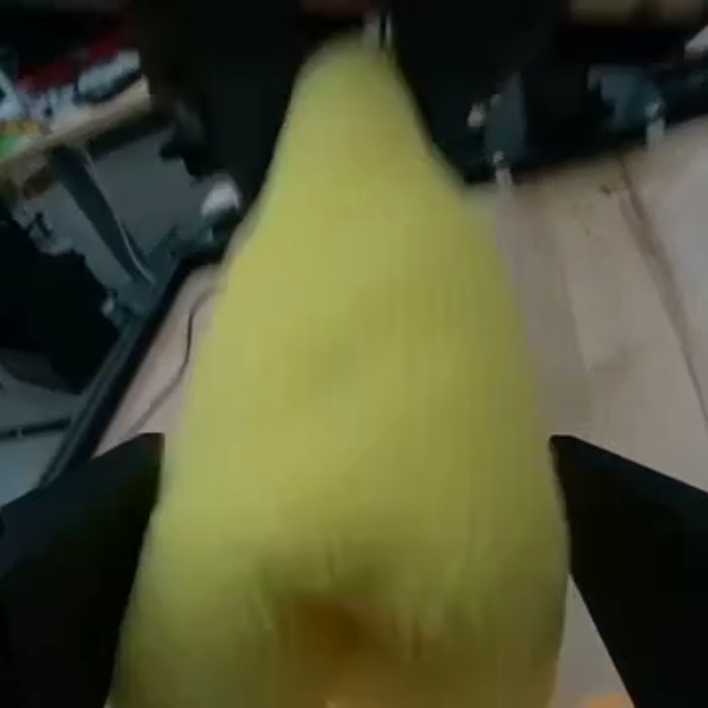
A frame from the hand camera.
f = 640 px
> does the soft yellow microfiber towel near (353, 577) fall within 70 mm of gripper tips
Yes
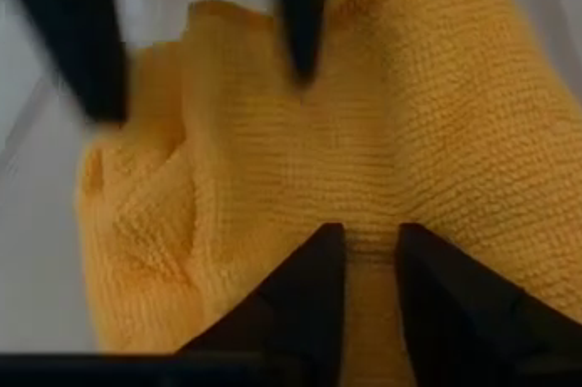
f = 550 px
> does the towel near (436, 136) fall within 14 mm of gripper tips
No
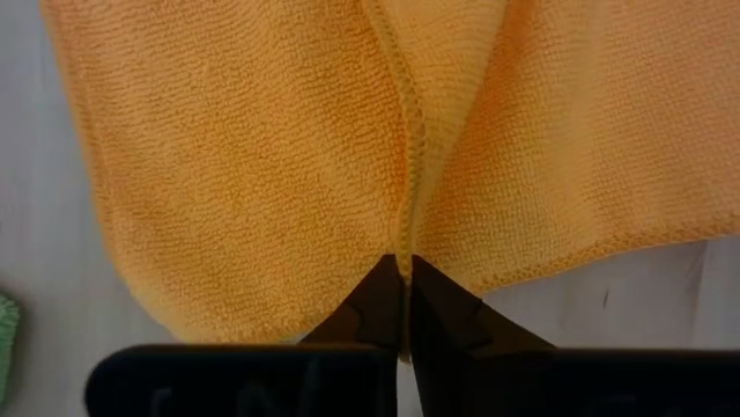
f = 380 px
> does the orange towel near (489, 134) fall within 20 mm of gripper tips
No
